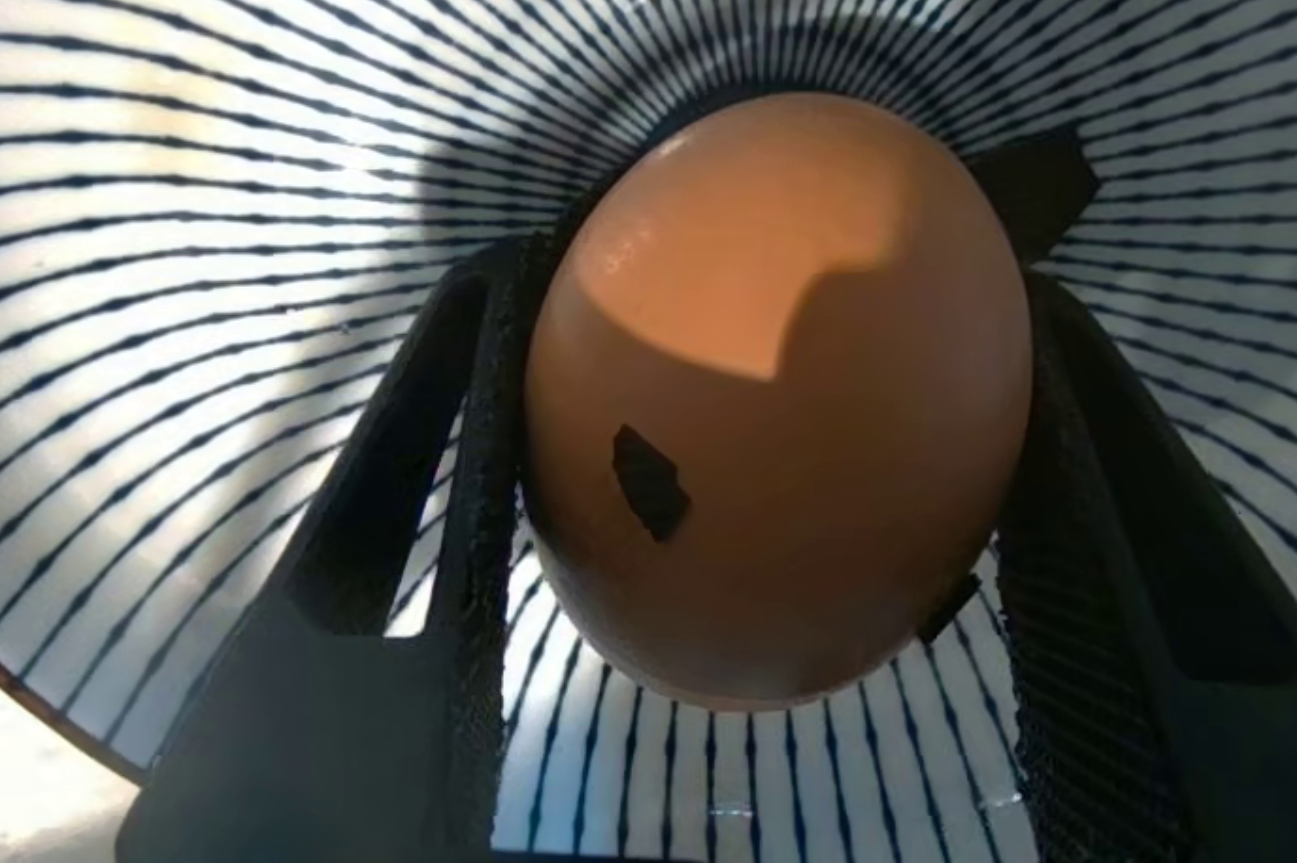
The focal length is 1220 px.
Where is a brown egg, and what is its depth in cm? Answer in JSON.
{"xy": [781, 326], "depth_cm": 9.3}
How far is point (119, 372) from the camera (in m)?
0.13
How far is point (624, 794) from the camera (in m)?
0.16
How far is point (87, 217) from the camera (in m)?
0.12
